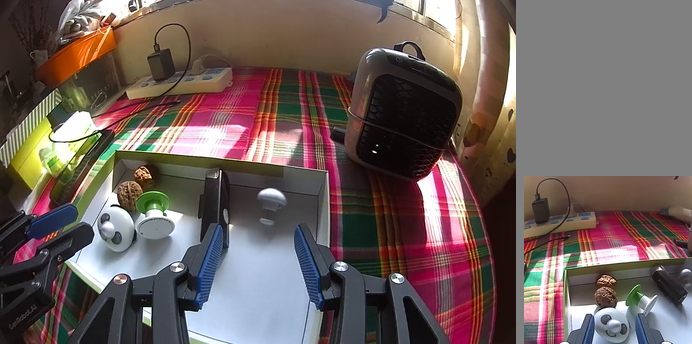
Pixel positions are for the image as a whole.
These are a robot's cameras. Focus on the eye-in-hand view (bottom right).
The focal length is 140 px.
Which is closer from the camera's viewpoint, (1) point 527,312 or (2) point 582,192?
(1) point 527,312

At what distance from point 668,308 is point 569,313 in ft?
0.46

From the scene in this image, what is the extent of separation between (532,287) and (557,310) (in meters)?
0.07

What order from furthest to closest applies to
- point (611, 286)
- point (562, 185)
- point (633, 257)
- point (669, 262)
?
point (562, 185)
point (633, 257)
point (669, 262)
point (611, 286)

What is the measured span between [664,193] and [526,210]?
1.668 ft

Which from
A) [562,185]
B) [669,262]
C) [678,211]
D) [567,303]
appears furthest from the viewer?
[678,211]

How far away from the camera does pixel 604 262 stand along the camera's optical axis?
10.51 inches

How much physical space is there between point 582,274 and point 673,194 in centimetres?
51.0

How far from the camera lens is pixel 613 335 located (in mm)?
140

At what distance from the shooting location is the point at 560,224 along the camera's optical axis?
1.179 feet

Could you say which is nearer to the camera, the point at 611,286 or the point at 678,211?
the point at 611,286

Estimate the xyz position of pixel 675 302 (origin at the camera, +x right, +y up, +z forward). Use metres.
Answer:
(0.099, -0.060, 0.186)

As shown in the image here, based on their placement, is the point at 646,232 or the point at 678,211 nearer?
the point at 646,232

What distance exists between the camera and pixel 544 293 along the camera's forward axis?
207mm

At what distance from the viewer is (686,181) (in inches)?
18.52

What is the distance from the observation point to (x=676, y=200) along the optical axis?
1.693 feet

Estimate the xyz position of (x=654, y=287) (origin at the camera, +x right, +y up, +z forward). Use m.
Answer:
(0.074, -0.043, 0.219)

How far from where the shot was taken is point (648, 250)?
306 millimetres

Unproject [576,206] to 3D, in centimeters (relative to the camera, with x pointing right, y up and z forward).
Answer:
(-10.9, 18.6, 46.3)

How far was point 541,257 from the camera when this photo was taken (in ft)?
0.93

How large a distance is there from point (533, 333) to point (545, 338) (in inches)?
0.83

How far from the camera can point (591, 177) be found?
42.5cm

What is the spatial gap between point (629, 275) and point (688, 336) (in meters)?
0.13
